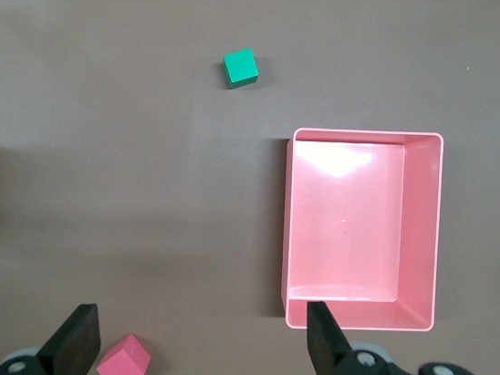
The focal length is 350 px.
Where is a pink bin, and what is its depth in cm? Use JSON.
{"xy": [363, 189], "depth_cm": 65.8}
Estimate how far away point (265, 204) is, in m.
0.66
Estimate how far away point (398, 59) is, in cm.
65.0
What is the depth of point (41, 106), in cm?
64.7
